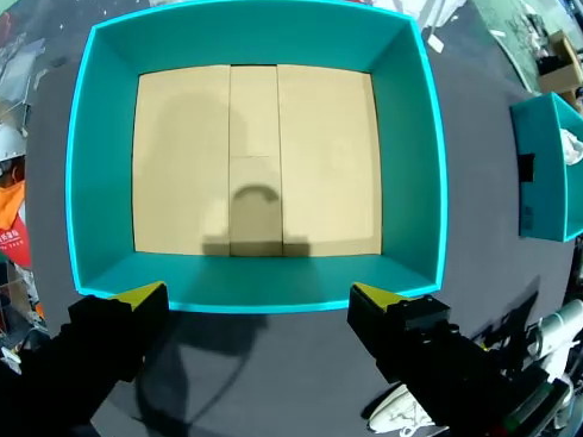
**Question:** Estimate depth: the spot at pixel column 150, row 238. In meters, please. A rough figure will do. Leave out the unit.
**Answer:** 0.31

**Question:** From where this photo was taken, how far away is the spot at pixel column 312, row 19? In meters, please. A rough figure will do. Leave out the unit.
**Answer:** 0.21

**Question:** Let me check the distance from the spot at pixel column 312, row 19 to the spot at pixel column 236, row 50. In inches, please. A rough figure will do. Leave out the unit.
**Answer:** 4

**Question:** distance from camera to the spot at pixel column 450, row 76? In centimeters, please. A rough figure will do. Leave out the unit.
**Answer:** 35

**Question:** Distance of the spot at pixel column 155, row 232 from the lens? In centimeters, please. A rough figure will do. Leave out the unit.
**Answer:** 31

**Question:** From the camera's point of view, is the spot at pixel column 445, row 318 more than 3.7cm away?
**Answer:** Yes

